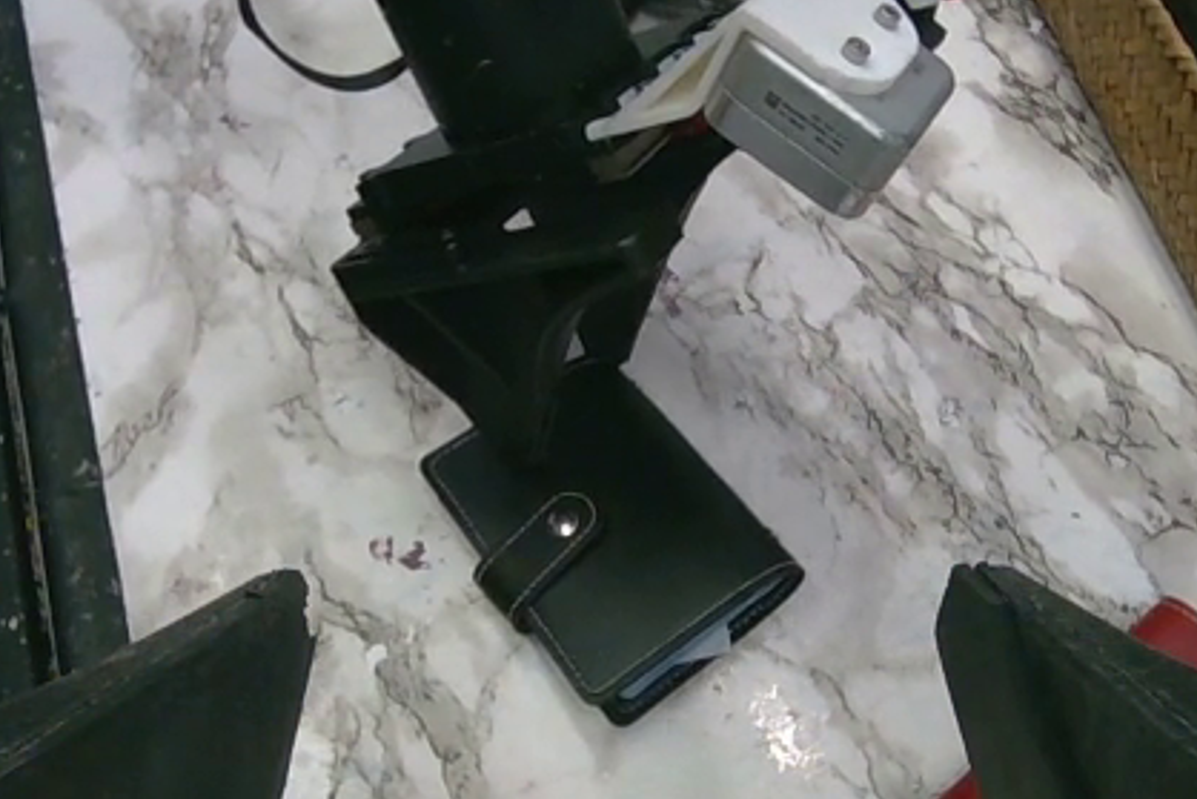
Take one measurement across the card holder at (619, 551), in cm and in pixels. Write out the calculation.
Actual span ≈ 7.7 cm
Edges: (507, 618), (695, 450)
Span in the image = √((695 - 507)² + (618 - 450)²) = 252 px
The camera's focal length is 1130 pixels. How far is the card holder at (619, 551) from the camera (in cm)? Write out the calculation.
Distance = focal length · actual span / span in the image = 1130 · 7.7 / 252 = 34.5 cm
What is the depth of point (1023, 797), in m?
0.123
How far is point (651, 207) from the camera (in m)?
0.259
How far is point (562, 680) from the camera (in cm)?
34.2
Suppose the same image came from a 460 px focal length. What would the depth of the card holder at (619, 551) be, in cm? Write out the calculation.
Distance = focal length · actual span / span in the image = 460 · 7.7 / 252 = 14.1 cm
